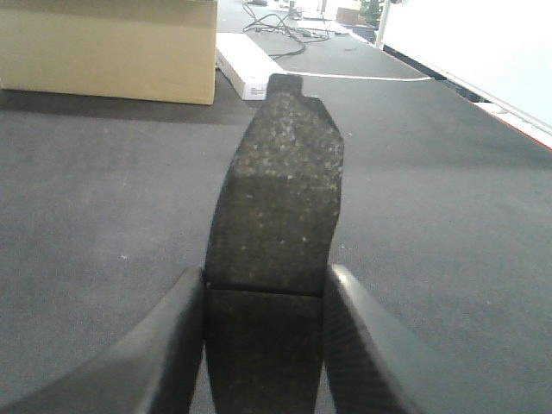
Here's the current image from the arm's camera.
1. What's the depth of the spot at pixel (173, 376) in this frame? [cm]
Close to 8.1 cm.
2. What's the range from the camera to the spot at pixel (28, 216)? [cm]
Roughly 54.4 cm.
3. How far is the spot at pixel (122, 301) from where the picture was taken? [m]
The camera is 0.436 m from the spot at pixel (122, 301).
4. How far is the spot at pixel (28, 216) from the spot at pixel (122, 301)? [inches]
Just about 8.1 in.
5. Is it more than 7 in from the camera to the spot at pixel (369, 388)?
No
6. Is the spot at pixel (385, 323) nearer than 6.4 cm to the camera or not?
No
